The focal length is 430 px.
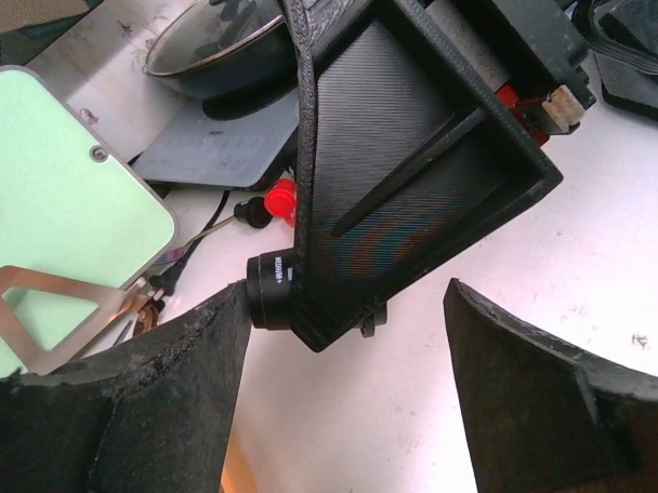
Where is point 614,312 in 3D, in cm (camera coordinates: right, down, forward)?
(18.9, 4.4, 28.1)

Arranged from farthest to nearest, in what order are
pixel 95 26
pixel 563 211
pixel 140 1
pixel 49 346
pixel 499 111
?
pixel 140 1 > pixel 95 26 > pixel 49 346 > pixel 563 211 > pixel 499 111

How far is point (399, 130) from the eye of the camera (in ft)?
0.348

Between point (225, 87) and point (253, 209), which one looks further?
point (225, 87)

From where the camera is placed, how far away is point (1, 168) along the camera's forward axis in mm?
407

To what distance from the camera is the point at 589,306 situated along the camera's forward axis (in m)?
0.290

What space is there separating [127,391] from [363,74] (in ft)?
0.280

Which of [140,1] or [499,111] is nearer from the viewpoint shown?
[499,111]

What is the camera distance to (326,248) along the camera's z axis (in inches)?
4.66

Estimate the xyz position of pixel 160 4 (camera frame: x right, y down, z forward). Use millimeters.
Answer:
(-265, -381, 654)

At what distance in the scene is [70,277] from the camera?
432 mm

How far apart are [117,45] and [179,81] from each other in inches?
6.48

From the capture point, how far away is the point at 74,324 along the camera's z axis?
435 mm

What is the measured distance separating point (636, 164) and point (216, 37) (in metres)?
0.547

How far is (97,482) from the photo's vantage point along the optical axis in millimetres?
61

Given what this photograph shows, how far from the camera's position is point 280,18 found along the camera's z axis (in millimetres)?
481

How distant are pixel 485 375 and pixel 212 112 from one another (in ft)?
1.927

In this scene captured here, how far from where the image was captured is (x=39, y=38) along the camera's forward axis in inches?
17.78

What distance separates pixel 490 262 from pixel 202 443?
292mm

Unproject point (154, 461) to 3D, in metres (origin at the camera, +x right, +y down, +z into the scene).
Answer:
(-0.032, 0.039, 0.077)

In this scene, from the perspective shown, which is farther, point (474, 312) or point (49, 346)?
point (49, 346)

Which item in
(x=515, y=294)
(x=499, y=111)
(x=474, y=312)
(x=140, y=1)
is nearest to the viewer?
(x=499, y=111)

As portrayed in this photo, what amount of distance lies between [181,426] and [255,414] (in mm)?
275
